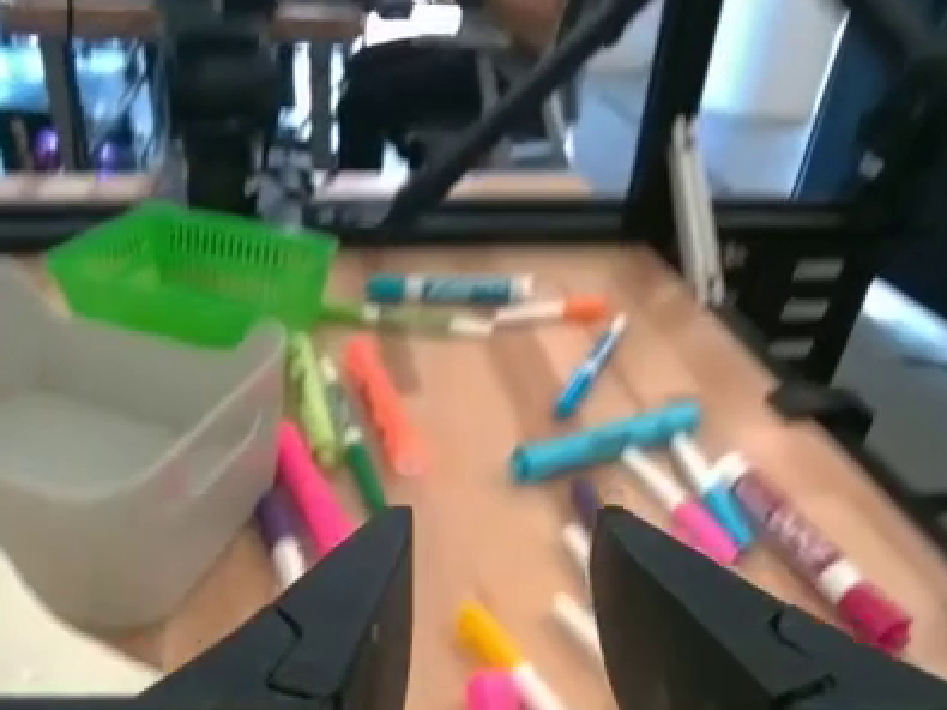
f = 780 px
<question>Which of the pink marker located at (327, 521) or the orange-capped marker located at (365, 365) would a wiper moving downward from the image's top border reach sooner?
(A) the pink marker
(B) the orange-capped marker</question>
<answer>(B)</answer>
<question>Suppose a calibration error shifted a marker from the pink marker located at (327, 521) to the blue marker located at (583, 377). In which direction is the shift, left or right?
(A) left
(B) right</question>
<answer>(B)</answer>
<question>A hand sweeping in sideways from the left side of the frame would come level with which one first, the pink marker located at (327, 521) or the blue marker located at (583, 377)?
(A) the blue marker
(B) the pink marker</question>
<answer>(B)</answer>
